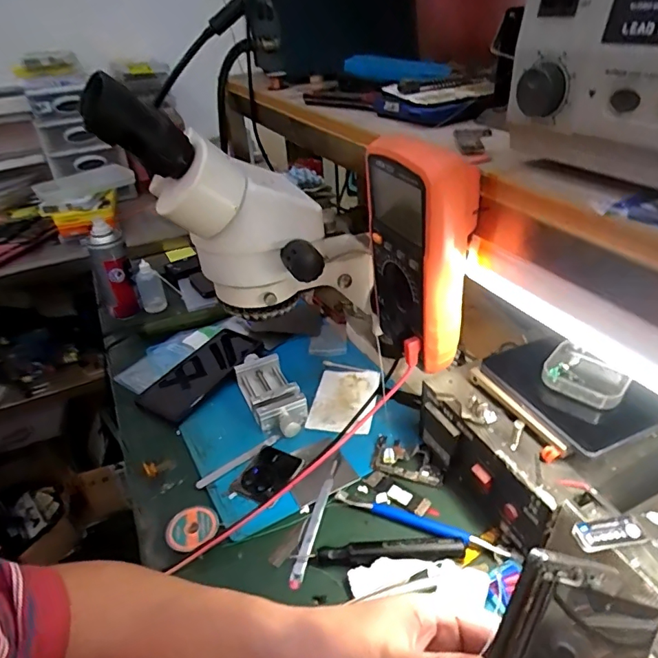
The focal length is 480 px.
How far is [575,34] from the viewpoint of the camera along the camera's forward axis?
25.9 cm

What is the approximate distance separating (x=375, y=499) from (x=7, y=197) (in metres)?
1.096

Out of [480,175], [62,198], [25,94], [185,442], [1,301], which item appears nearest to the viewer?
[480,175]

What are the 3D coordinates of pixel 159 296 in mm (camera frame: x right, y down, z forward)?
(-277, -52, 792)

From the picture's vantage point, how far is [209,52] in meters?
0.917

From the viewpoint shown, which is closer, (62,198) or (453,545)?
(453,545)

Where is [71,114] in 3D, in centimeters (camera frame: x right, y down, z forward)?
(-55.0, -45.9, 103.6)

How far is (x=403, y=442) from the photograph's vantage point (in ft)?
1.750

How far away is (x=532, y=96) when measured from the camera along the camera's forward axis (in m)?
0.284

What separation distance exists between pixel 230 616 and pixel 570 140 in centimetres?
35.2

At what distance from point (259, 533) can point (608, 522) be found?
0.286 m

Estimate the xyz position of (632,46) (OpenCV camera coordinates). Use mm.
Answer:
(147, -137, 235)

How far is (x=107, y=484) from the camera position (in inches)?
49.82

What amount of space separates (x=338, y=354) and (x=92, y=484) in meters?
0.946

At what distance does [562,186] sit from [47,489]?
144.5 centimetres

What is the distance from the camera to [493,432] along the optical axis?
0.418 meters

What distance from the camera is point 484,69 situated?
50.0 centimetres

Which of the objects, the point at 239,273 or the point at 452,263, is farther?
the point at 239,273

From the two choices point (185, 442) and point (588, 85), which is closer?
point (588, 85)

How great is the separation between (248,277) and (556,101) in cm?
28.7

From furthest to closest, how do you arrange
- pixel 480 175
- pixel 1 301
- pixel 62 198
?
pixel 1 301 → pixel 62 198 → pixel 480 175

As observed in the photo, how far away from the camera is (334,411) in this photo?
0.574 m

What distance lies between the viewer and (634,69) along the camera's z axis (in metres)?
0.236
